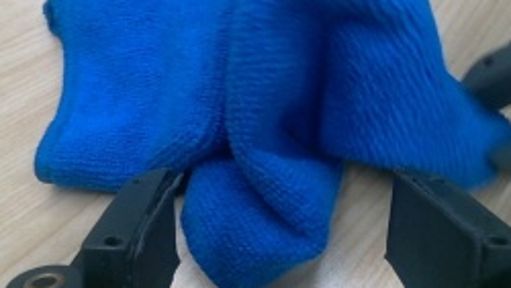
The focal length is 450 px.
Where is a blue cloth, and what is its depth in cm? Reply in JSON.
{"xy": [256, 72], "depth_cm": 12.1}
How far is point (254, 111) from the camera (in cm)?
12.4
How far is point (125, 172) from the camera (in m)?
0.15
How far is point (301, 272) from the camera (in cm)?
14.2
